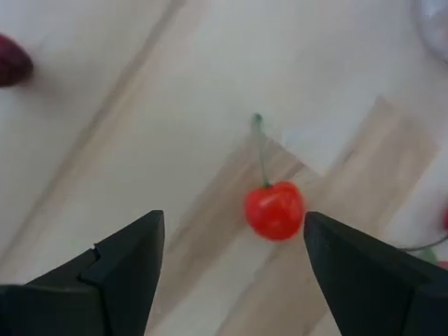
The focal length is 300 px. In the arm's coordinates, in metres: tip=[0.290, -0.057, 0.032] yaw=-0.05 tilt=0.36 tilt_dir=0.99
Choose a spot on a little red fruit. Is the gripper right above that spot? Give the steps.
Little red fruit: at (274, 203)
Where the gripper would land: (217, 209)
Offset right in the picture ≈ 0.020 m
Offset up in the picture ≈ 0.005 m
Picture right, in the arm's axes = (cos(yaw), sin(yaw)) = (cos(-0.05), sin(-0.05)) = (0.999, -0.050)
Picture up, in the arm's axes = (-sin(yaw), cos(yaw)) = (0.050, 0.999)
Move = offset right · picture right + offset up · picture up = 0.020 · (0.999, -0.050) + 0.005 · (0.050, 0.999) = (0.020, 0.004) m
Target = tip + move = (0.290, -0.057) + (0.020, 0.004) = (0.310, -0.053) m
Length of the move = √(0.020² + 0.004²) = 0.02040 m
Lined up (within 0.02 m)? 0.02040 ≥ 0.02, so no
